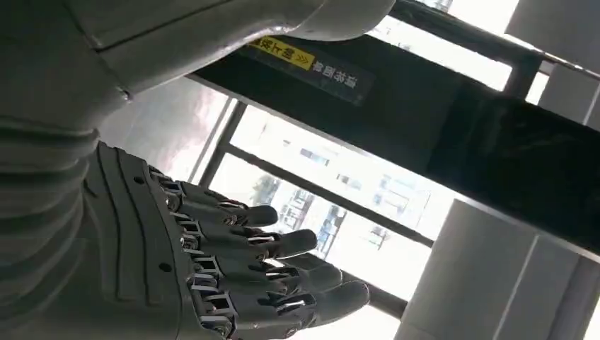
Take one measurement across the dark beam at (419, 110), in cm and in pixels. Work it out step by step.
True size ~ 14.0 cm
Opposite edges: (396, 163), (439, 65)
Apparent size = sqrt((439 - 396)**2 + (163 - 65)**2) = 107 px
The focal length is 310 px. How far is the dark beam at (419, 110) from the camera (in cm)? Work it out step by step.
Depth = focal length * true size / apparent size = 310 * 14.0 / 107 = 40.6 cm
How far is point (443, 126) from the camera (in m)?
0.388
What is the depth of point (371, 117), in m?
0.393
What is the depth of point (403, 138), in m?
0.390
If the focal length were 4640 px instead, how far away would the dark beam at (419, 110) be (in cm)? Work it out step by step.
Depth = focal length * true size / apparent size = 4640 * 14.0 / 107 = 607.1 cm
